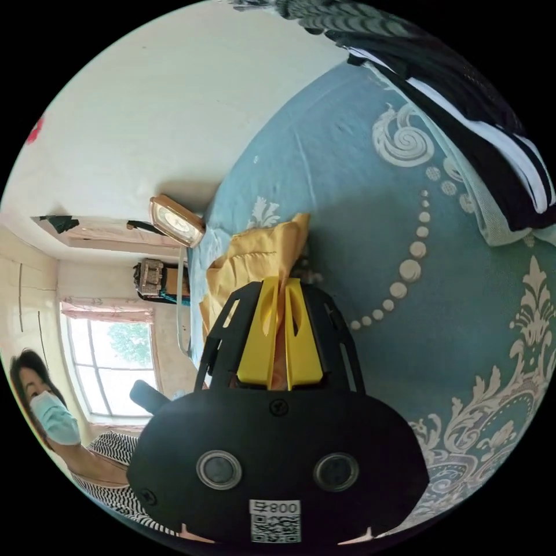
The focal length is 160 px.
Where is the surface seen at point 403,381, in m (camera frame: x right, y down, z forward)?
(0.118, 0.094, 0.112)

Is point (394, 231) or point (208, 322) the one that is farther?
point (208, 322)

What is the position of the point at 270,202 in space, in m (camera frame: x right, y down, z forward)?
(-0.021, -0.164, 0.304)

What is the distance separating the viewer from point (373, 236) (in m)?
0.148

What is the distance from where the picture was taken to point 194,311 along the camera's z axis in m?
0.980

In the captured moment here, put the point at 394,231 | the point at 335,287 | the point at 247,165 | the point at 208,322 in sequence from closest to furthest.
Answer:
the point at 394,231 → the point at 335,287 → the point at 247,165 → the point at 208,322

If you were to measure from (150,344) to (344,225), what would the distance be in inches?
155.93

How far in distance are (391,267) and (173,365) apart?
155.69 inches

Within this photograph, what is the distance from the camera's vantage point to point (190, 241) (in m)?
1.017

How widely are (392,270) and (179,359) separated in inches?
153.56

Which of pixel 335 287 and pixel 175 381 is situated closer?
pixel 335 287

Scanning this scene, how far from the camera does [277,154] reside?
0.284m

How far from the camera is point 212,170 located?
57.9 centimetres

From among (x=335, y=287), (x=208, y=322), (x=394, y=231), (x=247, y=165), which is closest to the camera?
(x=394, y=231)

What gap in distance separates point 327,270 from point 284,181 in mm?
196

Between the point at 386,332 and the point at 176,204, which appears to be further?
the point at 176,204

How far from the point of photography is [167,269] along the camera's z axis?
7.354 feet

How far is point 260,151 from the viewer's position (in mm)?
347

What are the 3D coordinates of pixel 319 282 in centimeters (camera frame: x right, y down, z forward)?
(5.1, -0.2, 20.4)

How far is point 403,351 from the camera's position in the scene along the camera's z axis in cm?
11.7

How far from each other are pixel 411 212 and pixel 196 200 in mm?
983

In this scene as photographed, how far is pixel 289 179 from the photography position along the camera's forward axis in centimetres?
25.5

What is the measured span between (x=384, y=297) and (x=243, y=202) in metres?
0.412
